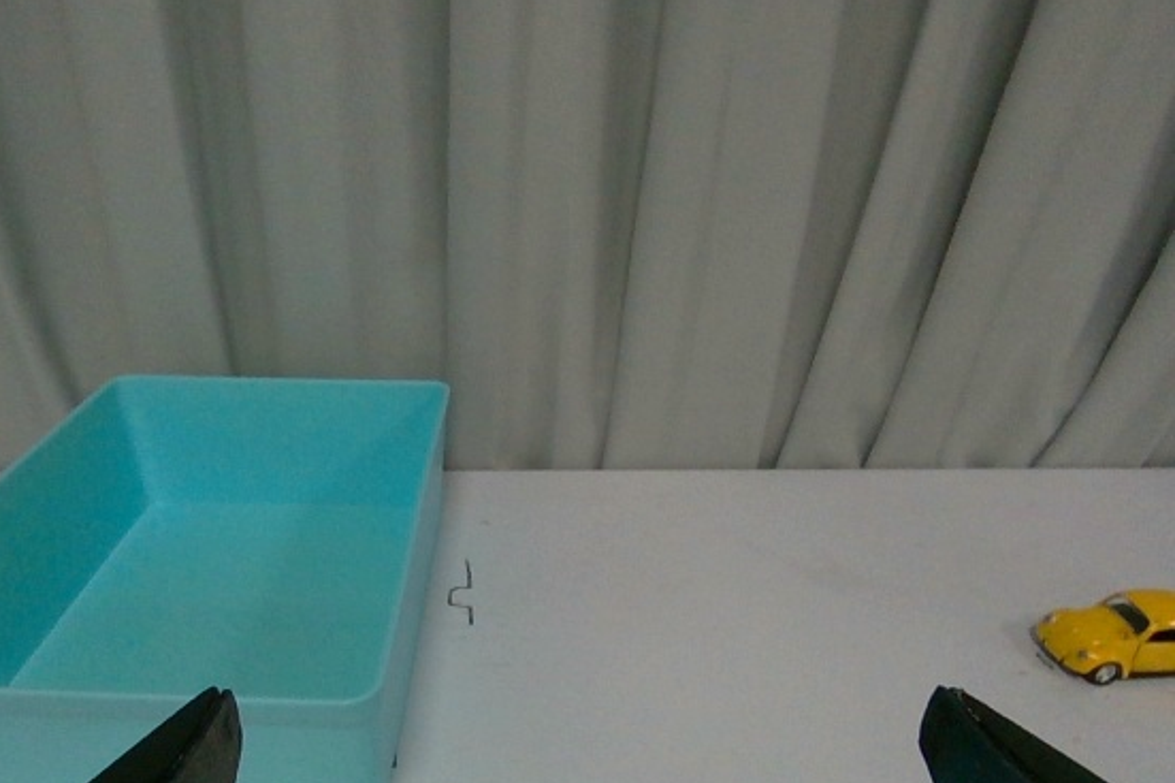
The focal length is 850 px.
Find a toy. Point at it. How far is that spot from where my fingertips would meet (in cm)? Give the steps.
Where the fingertips would meet: at (566, 695), depth ≈ 10.2 cm
Toy: at (1112, 634), depth ≈ 46.4 cm
Ahead = object depth − fingertip depth = 46.4 − 10.2 = 36.2 cm
Right of the fingertips ≈ 33.3 cm
Down from the fingertips ≈ 4.4 cm
Total distance = √(ahead² + right² + down²) = √(36.2² + 33.3² + 4.4²) = 49.4 cm
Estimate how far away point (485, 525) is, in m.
0.615
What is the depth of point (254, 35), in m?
0.480
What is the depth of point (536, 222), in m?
0.538
